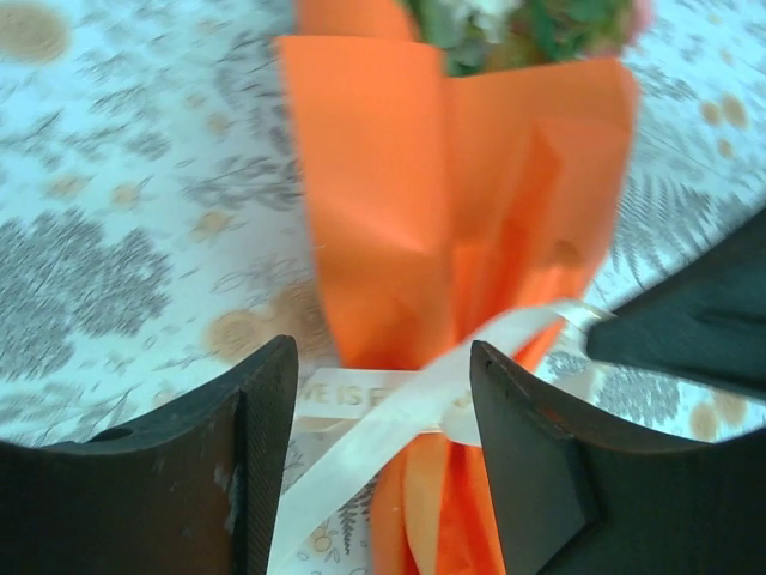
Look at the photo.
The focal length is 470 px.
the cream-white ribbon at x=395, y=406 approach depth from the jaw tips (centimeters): 1.5
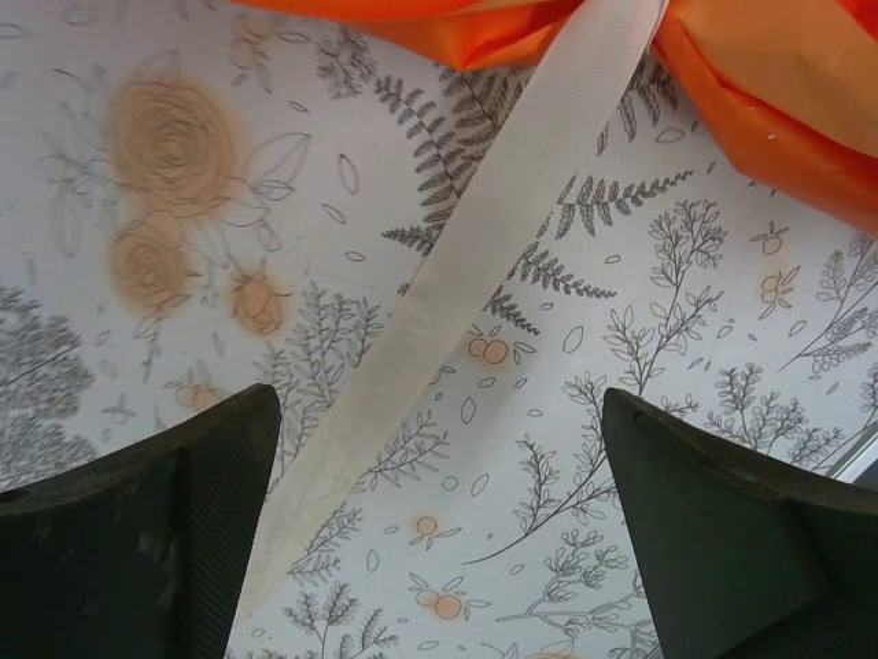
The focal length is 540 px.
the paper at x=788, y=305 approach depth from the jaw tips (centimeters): 3.9
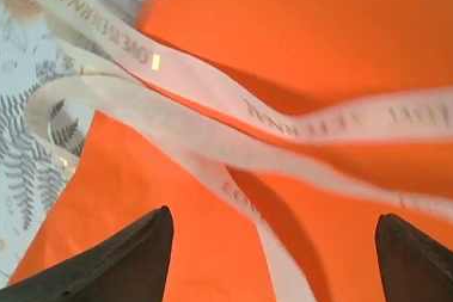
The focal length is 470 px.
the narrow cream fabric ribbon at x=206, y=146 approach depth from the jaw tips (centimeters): 9.5
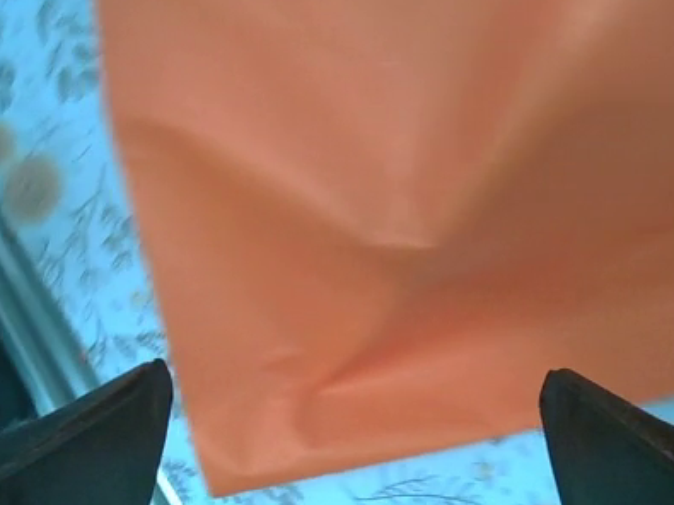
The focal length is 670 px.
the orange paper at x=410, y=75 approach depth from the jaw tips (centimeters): 11.4
